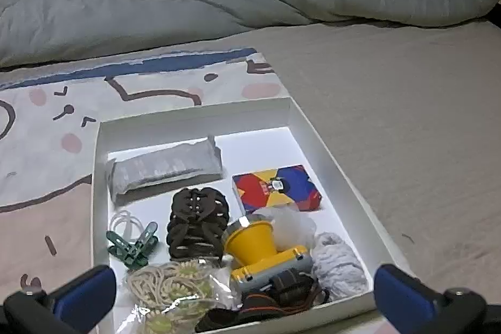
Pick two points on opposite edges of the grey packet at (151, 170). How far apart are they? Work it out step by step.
Real span ~ 14.5 cm
Edge pixels: (108, 179), (220, 156)
Apparent span = sqrt((220 - 108)**2 + (179 - 156)**2) = 114 px
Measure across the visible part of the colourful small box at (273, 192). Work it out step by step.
Real span ~ 9.1 cm
Edge pixels: (239, 198), (315, 186)
Apparent span = sqrt((315 - 239)**2 + (198 - 186)**2) = 77 px
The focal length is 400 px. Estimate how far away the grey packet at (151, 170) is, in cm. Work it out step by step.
Depth = focal length * real span / apparent span = 400 * 14.5 / 114 = 50.9 cm
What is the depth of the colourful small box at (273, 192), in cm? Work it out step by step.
Depth = focal length * real span / apparent span = 400 * 9.1 / 77 = 47.3 cm
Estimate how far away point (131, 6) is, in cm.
78.5
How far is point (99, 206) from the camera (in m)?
0.423
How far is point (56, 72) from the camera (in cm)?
72.5
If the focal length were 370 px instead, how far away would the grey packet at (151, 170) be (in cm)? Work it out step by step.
Depth = focal length * real span / apparent span = 370 * 14.5 / 114 = 47.1 cm
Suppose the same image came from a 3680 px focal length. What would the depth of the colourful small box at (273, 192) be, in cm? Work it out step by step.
Depth = focal length * real span / apparent span = 3680 * 9.1 / 77 = 434.9 cm
